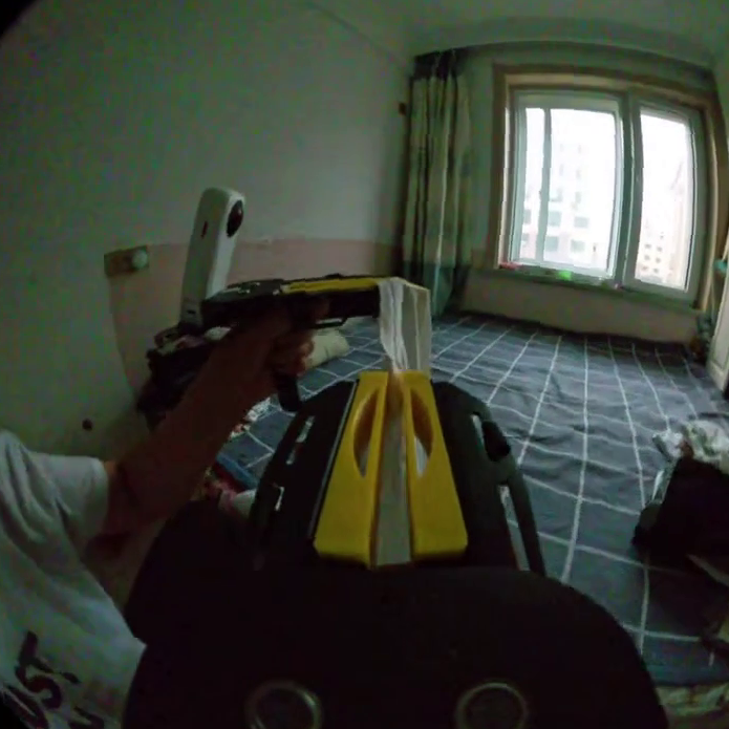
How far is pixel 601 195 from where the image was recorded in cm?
193.6

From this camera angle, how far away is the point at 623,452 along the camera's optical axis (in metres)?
0.89

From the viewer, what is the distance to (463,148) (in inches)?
95.08

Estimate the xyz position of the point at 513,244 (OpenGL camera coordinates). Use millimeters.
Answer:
(1482, 1246, -2623)

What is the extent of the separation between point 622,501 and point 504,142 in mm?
3166

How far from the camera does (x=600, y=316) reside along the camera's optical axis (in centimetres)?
220.0

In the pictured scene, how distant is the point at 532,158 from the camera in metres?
2.24

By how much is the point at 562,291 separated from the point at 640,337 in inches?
35.73

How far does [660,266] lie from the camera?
5.758 feet

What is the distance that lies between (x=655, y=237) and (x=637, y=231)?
0.21 metres

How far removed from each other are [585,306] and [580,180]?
1.27 metres

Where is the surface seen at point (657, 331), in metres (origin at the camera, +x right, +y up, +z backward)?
(2.700, 0.346, -1.865)

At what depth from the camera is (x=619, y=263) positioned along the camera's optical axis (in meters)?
1.97

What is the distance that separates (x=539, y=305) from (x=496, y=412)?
1.89 metres

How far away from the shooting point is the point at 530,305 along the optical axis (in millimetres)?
2610

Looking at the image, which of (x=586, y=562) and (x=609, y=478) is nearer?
(x=586, y=562)

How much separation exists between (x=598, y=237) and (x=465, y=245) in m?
1.36

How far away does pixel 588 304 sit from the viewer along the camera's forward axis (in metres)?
2.24

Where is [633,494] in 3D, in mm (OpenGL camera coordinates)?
(924, -456, -687)
